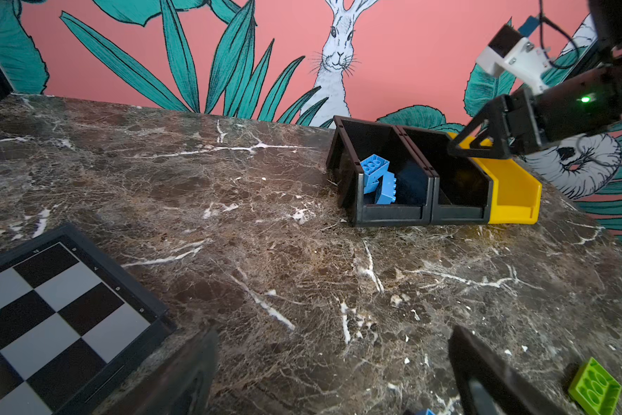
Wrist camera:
### From the camera's view, is it untrue that the blue lego at (385, 194) is not to the right of the lime green studded plastic brick at (594, 389)?
(1) no
(2) yes
1

### To make the lime green studded plastic brick at (594, 389)'s bounding box enclose the blue brick at (373, 164) as well, do you extend it on the left or right side?
(1) left
(2) right
1

### Is the blue lego at (385, 194) in the direction the gripper goes when it moves right in the camera image?
(1) yes
(2) no
1

